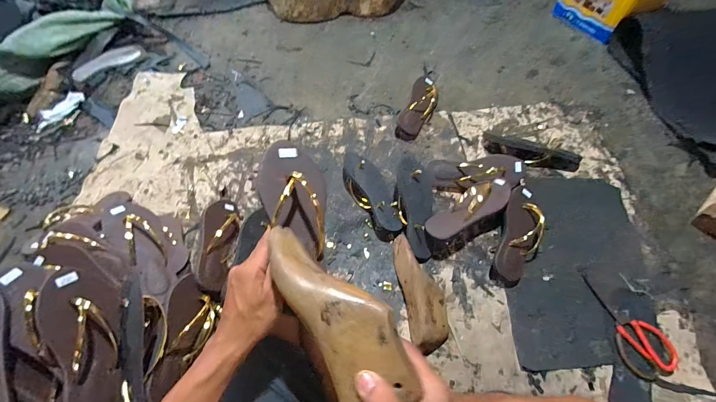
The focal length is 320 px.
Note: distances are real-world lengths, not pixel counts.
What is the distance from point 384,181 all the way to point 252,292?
0.551m

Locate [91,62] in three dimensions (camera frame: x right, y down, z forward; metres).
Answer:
(-0.894, -0.465, 1.072)

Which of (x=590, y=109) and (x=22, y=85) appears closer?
(x=590, y=109)

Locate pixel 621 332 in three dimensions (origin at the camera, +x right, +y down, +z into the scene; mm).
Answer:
(515, 257, 626)

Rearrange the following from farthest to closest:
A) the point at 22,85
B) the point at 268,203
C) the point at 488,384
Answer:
1. the point at 22,85
2. the point at 488,384
3. the point at 268,203

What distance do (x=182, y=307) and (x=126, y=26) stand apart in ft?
3.540

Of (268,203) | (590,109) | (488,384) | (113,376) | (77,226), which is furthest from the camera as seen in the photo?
(590,109)

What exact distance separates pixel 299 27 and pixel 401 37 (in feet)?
1.233

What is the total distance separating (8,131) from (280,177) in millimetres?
1132

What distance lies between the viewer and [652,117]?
0.901m

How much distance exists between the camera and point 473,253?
0.742 meters

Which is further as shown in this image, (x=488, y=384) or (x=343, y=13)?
(x=343, y=13)

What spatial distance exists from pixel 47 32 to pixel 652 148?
5.933 feet

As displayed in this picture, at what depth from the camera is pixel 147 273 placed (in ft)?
2.003

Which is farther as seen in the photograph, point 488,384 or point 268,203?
point 488,384

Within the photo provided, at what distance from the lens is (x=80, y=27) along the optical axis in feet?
3.448

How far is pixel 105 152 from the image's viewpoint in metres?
0.919

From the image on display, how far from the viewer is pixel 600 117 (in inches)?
35.60

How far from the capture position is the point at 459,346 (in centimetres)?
64.3

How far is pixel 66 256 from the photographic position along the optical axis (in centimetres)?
57.3

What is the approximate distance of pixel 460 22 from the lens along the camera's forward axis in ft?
3.834

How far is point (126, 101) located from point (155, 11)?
463 mm

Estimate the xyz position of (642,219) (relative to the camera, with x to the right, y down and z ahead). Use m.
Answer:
(0.667, 0.043, 0.750)
